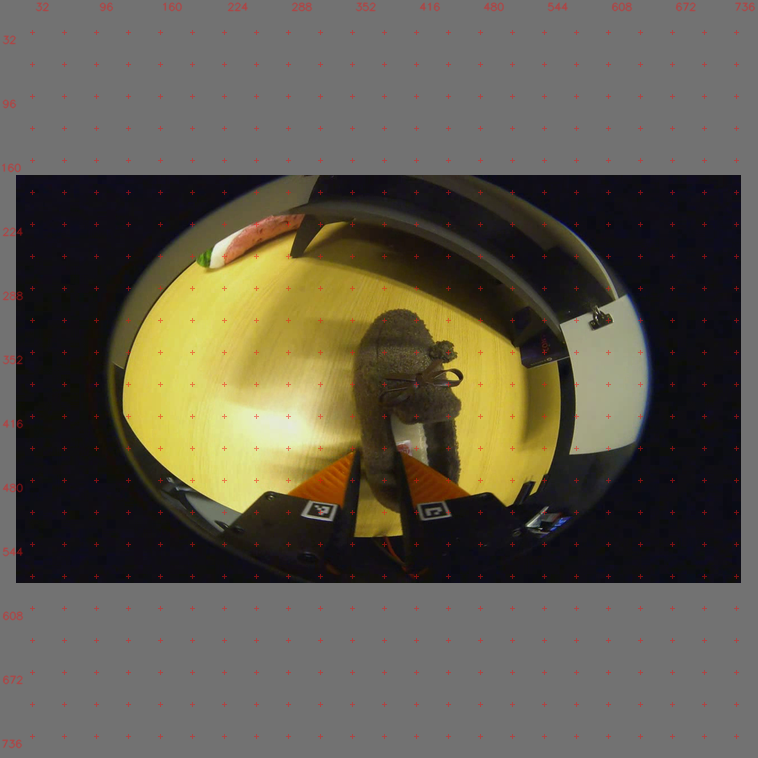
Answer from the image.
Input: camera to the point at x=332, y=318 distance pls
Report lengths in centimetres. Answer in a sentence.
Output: In camera coordinates, the point at x=332, y=318 has a depth of 19.4cm.
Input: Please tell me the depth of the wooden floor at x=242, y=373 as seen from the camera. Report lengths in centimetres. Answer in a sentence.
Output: From where the picture was taken, the wooden floor at x=242, y=373 is about 15.3cm away.
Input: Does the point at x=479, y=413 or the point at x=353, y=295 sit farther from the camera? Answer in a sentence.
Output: Of the point at x=479, y=413 and the point at x=353, y=295, the more remote from the camera is the point at x=479, y=413.
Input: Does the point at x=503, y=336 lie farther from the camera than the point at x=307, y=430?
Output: yes
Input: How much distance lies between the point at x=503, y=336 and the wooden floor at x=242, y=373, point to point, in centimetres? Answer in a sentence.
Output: The distance separating the point at x=503, y=336 and the wooden floor at x=242, y=373 is roughly 43.3cm.
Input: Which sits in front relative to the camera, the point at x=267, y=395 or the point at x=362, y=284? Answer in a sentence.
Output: When the point at x=267, y=395 and the point at x=362, y=284 are compared by distance to the camera, the closer is the point at x=267, y=395.
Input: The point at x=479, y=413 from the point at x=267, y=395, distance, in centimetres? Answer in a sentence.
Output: Measured in 3D, the distance from the point at x=479, y=413 to the point at x=267, y=395 is 28.0cm.
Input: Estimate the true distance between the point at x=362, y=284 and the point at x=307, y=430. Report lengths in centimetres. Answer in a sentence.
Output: Between the point at x=362, y=284 and the point at x=307, y=430, the distance is 21.7cm.
